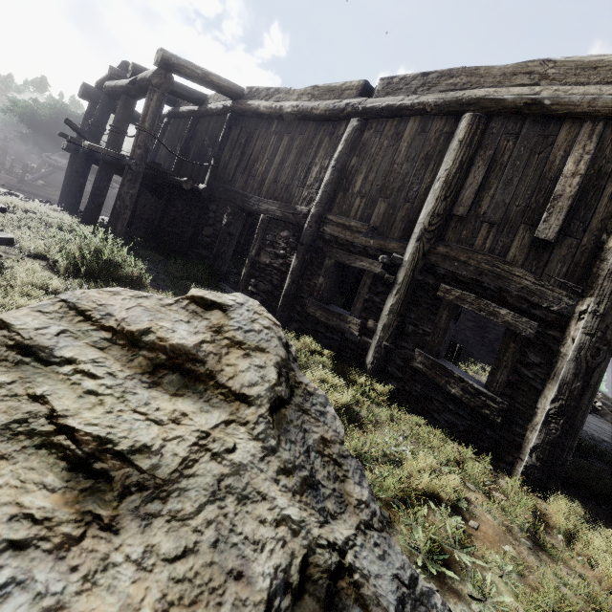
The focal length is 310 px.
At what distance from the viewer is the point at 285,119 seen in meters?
7.87

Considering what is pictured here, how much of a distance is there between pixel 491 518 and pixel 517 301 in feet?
8.94

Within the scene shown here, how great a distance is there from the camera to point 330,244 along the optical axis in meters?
6.39

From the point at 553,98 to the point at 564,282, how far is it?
8.53 feet

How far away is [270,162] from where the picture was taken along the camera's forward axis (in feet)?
26.3

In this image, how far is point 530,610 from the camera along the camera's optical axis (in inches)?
87.5

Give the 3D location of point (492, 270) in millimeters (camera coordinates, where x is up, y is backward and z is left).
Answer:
(525, -4477, -2735)

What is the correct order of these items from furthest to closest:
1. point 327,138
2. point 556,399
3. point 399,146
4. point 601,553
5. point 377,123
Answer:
point 327,138 → point 377,123 → point 399,146 → point 556,399 → point 601,553

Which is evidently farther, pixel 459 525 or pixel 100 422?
pixel 459 525

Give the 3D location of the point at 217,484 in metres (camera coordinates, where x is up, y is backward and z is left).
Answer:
(-0.56, -0.96, 0.28)

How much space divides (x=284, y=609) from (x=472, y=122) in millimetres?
6134

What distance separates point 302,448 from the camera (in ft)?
3.93

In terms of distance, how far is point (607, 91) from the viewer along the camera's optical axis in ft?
12.8

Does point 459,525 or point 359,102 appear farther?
point 359,102

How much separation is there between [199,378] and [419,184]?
540 centimetres

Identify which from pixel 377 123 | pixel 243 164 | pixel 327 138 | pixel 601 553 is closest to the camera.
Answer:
pixel 601 553

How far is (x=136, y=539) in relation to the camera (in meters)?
0.79

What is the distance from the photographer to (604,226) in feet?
12.5

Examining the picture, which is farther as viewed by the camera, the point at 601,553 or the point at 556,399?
the point at 556,399

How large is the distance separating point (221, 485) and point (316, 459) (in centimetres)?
39

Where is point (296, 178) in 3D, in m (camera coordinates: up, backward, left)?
(3.04, -7.30, 0.22)

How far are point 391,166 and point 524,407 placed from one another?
4.52 meters

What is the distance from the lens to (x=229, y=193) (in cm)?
882
